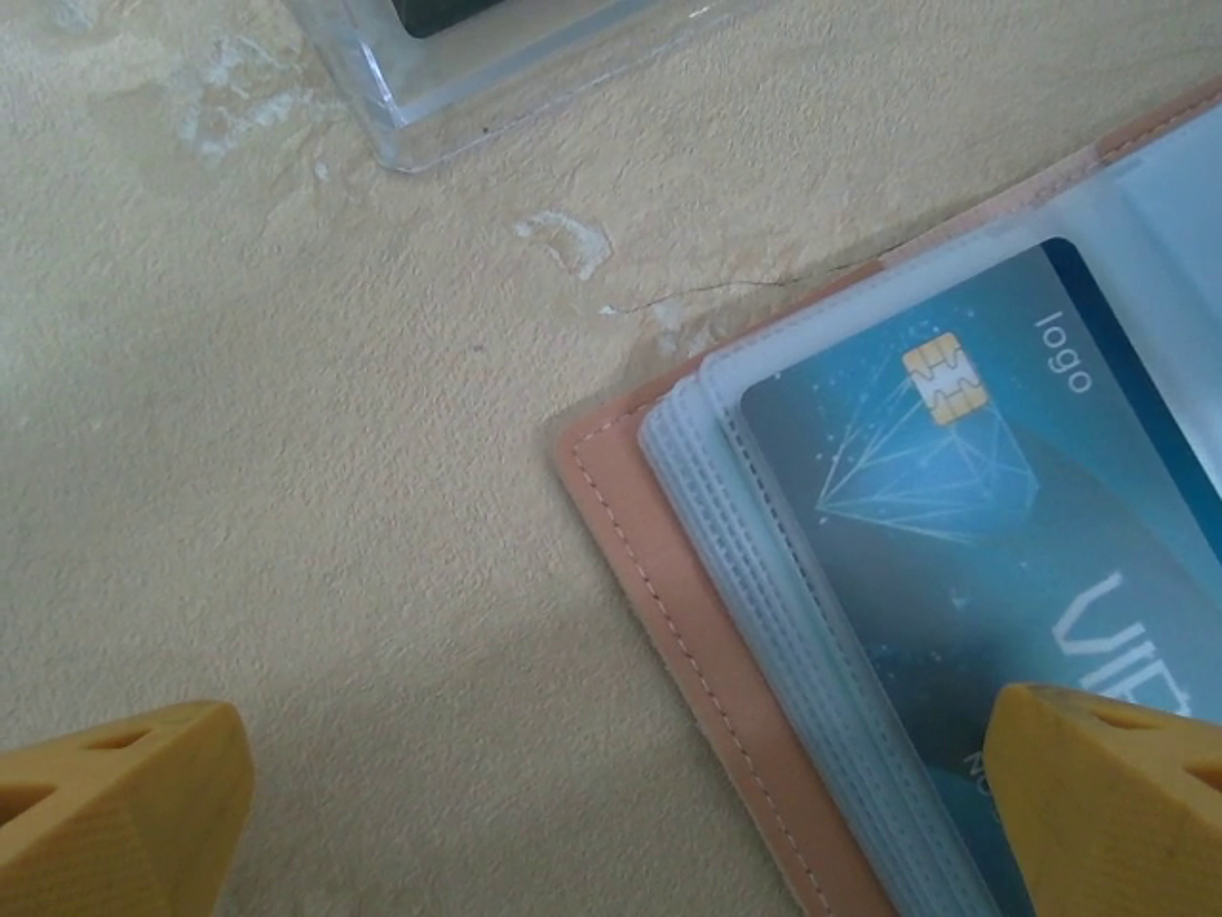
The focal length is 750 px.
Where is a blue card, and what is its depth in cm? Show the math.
Location: (982, 472)
Edges: (871, 661), (1201, 469)
Size in the image = √((1201 - 871)² + (661 - 469)²) = 382 px
Actual size ≈ 5.3 cm
Distance from the camera = focal length · actual size / size in the image = 750 · 5.3 / 382 = 10.4 cm
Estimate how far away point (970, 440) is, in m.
0.099
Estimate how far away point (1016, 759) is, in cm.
8.8
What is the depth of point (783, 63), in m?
0.124
